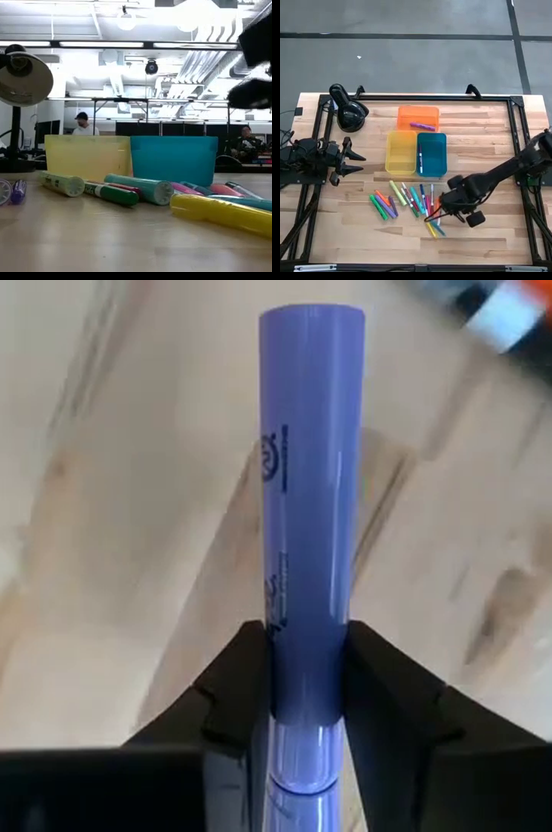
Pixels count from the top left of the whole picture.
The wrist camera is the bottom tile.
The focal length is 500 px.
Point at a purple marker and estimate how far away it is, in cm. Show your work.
Pixel: (308, 462)
Opposite edges: (264, 567), (351, 568)
Size in the image = sqrt((351 - 264)^2 + (568 - 567)^2) = 87 px
Real size: about 1.5 cm
Distance = focal length * real size / size in the image = 500 * 1.5 / 87 = 8.6 cm
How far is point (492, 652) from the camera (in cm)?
13.6
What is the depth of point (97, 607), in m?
0.142
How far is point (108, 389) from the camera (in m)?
0.125
